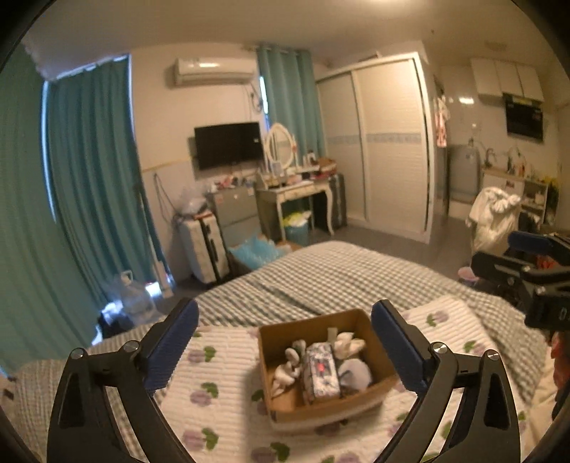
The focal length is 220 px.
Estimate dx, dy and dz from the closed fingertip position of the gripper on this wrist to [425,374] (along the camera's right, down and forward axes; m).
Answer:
(0.054, 0.016, -0.073)

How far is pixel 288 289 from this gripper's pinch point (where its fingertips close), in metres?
0.532

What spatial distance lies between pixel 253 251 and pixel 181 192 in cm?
93.0

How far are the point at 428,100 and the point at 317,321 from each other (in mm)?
2295

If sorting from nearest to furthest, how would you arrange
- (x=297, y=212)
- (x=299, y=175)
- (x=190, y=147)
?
(x=190, y=147)
(x=299, y=175)
(x=297, y=212)

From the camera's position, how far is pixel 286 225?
226.0 cm

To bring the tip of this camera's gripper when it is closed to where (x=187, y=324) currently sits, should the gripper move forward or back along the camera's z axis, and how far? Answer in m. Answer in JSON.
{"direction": "back", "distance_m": 0.035}

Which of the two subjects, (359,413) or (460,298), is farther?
(460,298)

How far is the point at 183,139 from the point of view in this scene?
5.847 ft

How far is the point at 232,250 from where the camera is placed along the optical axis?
1785mm

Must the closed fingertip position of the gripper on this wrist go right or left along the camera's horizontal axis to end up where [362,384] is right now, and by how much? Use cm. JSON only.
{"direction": "right", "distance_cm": 14.2}

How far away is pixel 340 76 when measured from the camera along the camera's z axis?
211.0cm

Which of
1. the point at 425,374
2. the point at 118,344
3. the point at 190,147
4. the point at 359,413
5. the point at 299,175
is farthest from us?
the point at 299,175

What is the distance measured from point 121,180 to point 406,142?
9.206 feet

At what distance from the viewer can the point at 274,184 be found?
7.239ft

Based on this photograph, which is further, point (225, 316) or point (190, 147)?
point (190, 147)

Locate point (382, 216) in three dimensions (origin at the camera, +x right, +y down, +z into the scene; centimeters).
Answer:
(119.7, -27.9, 245.0)

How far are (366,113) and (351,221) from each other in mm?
1406

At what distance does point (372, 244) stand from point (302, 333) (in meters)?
2.049

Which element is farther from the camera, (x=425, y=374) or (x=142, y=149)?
(x=142, y=149)

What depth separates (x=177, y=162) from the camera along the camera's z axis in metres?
1.809

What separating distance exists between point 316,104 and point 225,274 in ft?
7.903

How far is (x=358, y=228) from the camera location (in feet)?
8.750

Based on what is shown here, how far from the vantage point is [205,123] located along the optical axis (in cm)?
185.5

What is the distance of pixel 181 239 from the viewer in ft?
6.540

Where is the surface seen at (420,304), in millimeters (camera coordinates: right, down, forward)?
(380, 179, 504)

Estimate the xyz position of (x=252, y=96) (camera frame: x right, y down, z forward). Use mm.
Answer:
(-338, -1604, 2073)
